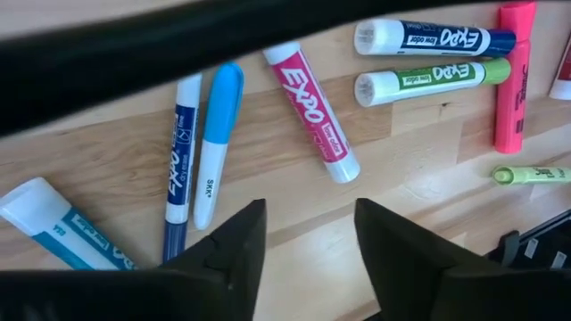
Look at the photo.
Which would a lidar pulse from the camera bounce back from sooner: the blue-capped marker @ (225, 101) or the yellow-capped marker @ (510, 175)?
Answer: the blue-capped marker
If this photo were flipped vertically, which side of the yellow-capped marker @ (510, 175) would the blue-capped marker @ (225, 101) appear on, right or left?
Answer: left
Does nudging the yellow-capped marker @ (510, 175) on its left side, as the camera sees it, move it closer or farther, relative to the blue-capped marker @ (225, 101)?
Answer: farther
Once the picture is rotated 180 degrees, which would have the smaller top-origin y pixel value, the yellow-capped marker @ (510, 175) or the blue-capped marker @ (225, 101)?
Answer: the yellow-capped marker
